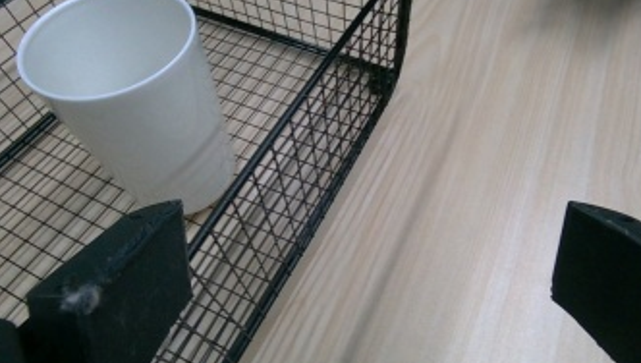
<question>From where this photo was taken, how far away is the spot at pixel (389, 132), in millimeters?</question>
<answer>Roughly 287mm from the viewpoint.</answer>
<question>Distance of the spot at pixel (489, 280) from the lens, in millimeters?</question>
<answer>Estimated at 226mm.</answer>
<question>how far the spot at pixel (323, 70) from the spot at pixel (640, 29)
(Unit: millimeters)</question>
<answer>It's about 320mm.</answer>
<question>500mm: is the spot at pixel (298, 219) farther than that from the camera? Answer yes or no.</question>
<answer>no</answer>
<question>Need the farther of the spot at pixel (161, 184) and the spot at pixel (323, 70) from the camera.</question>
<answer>The spot at pixel (161, 184), I'd say.</answer>
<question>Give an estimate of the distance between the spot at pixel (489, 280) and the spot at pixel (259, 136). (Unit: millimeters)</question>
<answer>Looks like 170mm.</answer>
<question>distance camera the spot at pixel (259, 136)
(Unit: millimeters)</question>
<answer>286mm from the camera.</answer>
